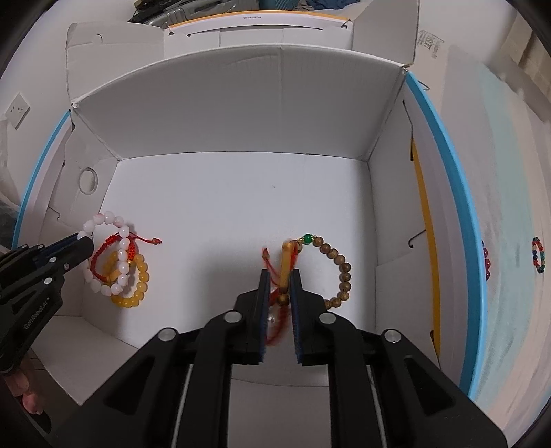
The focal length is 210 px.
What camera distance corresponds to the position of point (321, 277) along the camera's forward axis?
0.551ft

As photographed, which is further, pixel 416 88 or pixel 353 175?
pixel 353 175

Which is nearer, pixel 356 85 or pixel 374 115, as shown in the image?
pixel 356 85

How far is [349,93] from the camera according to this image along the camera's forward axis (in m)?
0.137

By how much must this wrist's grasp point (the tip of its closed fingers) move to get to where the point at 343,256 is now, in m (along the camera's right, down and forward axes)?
(0.051, -0.010, 0.042)

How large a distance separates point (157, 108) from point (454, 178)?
23.2 centimetres

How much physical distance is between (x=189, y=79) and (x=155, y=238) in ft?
0.489

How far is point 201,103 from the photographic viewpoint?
155 mm

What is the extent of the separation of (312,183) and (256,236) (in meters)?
0.073

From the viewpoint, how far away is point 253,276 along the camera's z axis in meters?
0.171

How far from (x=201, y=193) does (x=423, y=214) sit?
7.44 inches

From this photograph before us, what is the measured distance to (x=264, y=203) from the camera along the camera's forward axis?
0.193 meters

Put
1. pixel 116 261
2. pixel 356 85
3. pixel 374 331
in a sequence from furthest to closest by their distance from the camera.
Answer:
1. pixel 116 261
2. pixel 374 331
3. pixel 356 85

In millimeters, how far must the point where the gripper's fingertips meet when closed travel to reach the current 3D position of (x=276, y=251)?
51

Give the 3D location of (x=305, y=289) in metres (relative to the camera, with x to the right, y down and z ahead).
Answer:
(0.020, 0.052, 0.165)

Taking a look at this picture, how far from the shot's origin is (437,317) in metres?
0.076

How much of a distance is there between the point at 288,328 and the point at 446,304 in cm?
11.9

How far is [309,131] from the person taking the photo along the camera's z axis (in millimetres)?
181

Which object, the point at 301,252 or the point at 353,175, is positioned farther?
the point at 353,175

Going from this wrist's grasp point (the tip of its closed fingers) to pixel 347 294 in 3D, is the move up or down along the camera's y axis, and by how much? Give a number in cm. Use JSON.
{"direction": "down", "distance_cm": 2.1}

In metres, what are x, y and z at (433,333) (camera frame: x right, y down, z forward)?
(0.076, 0.055, 0.076)

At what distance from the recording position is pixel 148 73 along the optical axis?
0.116 meters

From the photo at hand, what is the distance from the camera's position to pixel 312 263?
172 millimetres

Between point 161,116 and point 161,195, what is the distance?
84 mm

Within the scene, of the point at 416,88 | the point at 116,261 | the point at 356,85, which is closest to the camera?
the point at 416,88

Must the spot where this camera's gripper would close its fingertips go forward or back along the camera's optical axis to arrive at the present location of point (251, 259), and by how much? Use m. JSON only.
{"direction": "forward", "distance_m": 0.047}

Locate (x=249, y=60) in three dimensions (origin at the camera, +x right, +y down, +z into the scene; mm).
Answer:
(-23, -118, 118)
